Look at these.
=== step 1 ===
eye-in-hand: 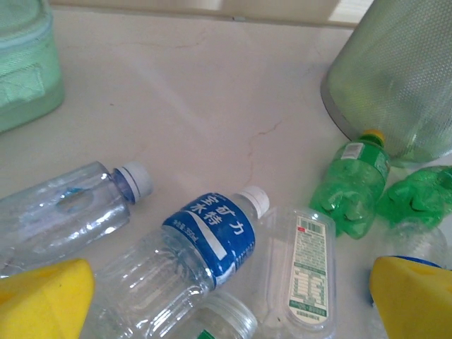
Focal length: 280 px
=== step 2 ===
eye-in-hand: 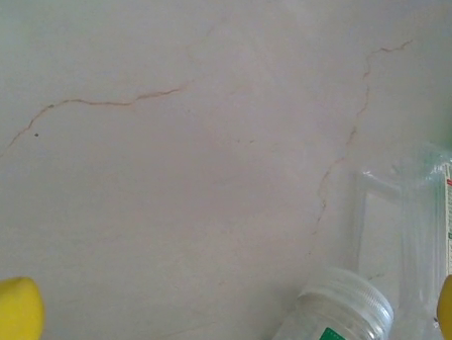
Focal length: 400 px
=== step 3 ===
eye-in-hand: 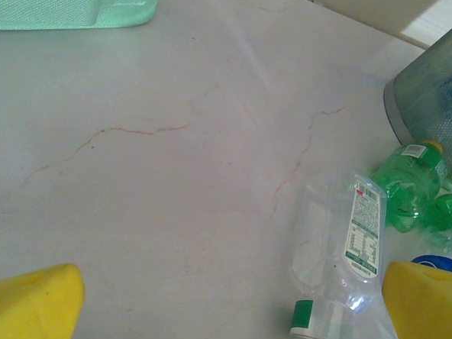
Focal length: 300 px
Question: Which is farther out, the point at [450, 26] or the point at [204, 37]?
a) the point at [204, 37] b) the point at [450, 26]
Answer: b)

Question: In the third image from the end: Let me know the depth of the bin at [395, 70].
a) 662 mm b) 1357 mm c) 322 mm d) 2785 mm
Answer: c)

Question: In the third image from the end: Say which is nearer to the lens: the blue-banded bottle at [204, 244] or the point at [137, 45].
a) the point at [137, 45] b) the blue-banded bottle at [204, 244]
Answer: b)

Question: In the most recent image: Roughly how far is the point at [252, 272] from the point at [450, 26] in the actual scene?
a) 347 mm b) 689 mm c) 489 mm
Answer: b)

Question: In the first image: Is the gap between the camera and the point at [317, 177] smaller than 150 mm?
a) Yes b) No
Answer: b)

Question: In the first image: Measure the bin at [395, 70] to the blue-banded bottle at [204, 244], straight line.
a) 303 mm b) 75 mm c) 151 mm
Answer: a)

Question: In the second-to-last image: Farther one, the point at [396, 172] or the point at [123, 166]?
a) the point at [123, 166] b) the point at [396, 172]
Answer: b)

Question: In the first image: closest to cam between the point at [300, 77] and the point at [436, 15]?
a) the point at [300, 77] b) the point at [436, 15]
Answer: b)

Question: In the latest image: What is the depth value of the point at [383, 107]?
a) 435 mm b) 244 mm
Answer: a)

